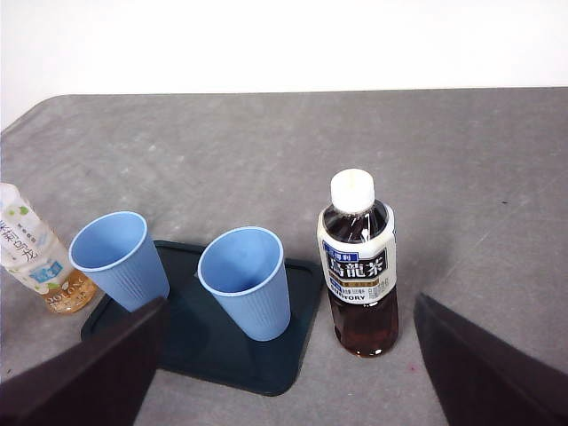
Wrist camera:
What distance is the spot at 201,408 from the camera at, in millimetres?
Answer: 392 mm
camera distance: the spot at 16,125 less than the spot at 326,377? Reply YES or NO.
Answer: NO
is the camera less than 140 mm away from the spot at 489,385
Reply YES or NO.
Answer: YES
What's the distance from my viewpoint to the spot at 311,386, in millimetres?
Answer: 390 mm
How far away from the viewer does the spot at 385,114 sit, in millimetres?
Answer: 687 mm
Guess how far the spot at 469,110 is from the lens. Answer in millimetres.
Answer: 652 mm
